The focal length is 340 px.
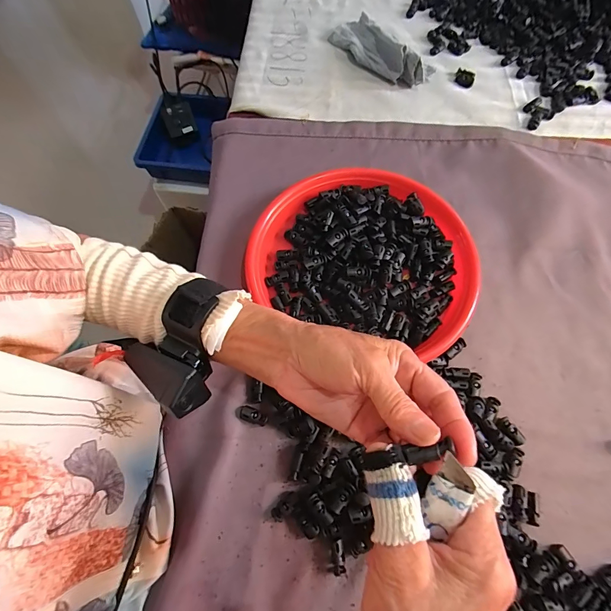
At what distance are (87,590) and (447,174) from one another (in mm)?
561

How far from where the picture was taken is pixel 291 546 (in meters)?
0.31

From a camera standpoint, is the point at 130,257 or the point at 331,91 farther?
the point at 331,91

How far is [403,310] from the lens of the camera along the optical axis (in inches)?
15.14

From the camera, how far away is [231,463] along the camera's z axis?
33.8cm

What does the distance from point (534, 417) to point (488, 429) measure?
63 millimetres

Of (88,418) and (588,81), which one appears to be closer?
(88,418)

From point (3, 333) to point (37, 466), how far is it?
0.266 feet

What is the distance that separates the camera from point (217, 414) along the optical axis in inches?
13.90

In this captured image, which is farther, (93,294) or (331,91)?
(331,91)

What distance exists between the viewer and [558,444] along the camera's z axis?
0.34 m

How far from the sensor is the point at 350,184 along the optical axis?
44.1cm

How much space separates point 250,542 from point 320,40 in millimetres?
717

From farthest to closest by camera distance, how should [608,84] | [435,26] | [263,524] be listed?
[435,26] → [608,84] → [263,524]

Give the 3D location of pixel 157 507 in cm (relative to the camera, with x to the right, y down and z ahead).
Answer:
(-13.6, 18.6, 31.6)

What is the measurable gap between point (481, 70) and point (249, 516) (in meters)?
0.69

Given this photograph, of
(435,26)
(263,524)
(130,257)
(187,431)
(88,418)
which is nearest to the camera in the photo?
(88,418)

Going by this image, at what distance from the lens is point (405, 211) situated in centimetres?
41.8

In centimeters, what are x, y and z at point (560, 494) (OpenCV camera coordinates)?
(24.1, 17.8, 32.4)

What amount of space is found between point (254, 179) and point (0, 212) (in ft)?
1.00

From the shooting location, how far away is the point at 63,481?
8.39 inches

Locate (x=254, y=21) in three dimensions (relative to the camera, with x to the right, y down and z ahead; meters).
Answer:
(-0.088, -0.496, 0.601)

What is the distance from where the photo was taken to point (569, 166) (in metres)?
0.46
